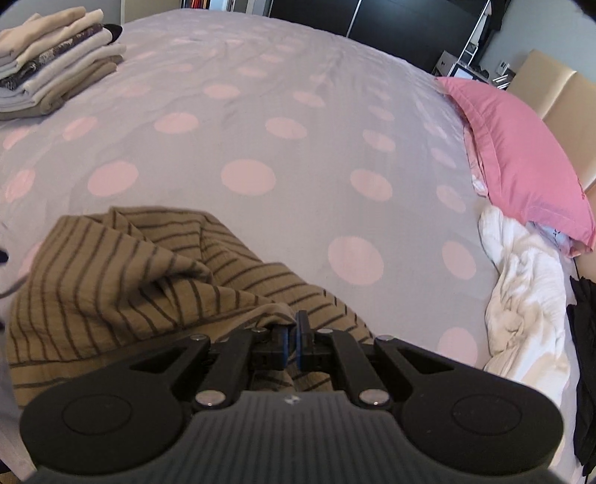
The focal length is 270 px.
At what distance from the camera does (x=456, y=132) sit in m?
0.66

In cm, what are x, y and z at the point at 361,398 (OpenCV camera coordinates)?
(1.5, 3.3, 5.2)

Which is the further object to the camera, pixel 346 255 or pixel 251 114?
pixel 251 114

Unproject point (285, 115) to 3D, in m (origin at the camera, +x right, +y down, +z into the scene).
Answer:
(-0.012, -0.232, 0.458)

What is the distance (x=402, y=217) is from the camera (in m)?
0.37

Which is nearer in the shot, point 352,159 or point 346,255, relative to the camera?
point 346,255

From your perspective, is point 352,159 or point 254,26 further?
point 254,26

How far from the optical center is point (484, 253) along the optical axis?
37.9 cm

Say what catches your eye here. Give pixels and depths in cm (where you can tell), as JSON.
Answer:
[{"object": "striped garment", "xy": [123, 283]}, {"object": "white crumpled garment", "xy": [522, 298], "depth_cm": 29.0}, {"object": "pink pillow", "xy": [522, 156], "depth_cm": 48.5}]

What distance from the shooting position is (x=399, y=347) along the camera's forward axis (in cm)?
8.0

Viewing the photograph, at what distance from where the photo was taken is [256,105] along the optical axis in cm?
45.9

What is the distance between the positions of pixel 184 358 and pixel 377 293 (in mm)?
252

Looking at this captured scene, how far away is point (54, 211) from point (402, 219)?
0.46 metres

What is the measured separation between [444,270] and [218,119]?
408 mm

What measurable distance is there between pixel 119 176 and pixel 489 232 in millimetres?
571

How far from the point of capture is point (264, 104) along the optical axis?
1.539 feet

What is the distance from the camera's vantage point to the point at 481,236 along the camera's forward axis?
39.8cm

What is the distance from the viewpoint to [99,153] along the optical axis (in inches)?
12.39
